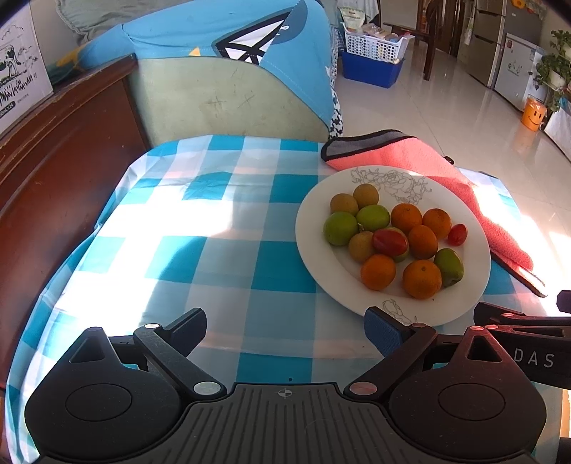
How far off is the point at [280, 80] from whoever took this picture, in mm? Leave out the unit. 314
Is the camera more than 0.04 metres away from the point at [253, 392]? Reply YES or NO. YES
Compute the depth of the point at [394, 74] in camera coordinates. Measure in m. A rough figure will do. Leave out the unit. 1.35
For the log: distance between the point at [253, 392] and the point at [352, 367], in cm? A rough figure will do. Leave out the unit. 15
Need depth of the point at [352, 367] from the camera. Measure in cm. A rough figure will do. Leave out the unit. 18
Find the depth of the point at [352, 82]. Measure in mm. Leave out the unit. 1441
